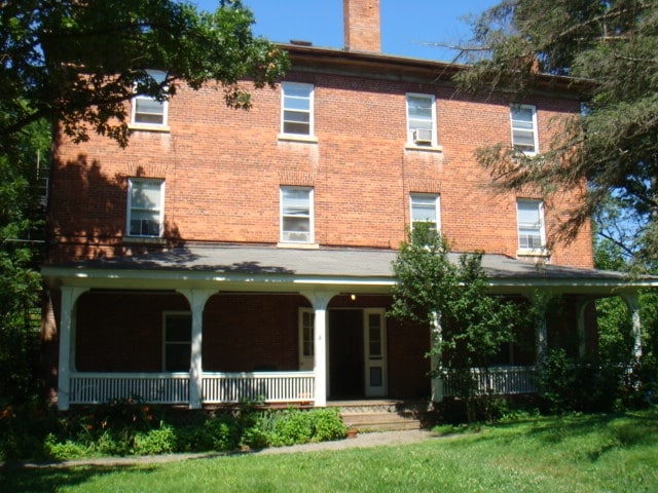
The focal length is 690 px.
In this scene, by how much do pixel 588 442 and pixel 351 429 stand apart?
5.05m

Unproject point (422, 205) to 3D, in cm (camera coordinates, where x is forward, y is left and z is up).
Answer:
(1947, -263, 115)

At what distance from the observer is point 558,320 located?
19109 millimetres

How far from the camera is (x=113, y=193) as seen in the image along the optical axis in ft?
57.3

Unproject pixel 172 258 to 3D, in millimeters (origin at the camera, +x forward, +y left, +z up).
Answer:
(15609, 3548, -268)

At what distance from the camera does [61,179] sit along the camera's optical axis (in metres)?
17.2

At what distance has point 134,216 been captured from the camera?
57.9 ft

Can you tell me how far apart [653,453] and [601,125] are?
529 cm

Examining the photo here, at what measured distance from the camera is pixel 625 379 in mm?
16125

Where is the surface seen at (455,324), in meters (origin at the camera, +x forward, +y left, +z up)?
(14.60, -2.69, -1.64)

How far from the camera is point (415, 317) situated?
14.5 m

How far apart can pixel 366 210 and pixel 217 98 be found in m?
5.04

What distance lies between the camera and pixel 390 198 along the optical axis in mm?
19109

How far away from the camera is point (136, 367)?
16.7 metres

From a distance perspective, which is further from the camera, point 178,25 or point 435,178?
point 435,178

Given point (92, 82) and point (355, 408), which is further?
point (355, 408)

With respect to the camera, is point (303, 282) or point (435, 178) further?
point (435, 178)

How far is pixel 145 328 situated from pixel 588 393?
1048 centimetres

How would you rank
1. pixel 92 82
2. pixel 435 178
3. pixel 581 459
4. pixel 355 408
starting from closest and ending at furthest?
pixel 581 459, pixel 92 82, pixel 355 408, pixel 435 178

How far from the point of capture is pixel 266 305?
17359 mm

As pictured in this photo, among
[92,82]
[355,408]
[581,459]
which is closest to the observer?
[581,459]

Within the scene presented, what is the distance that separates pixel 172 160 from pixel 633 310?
1230 cm

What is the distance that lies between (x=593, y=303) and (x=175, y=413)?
1260cm
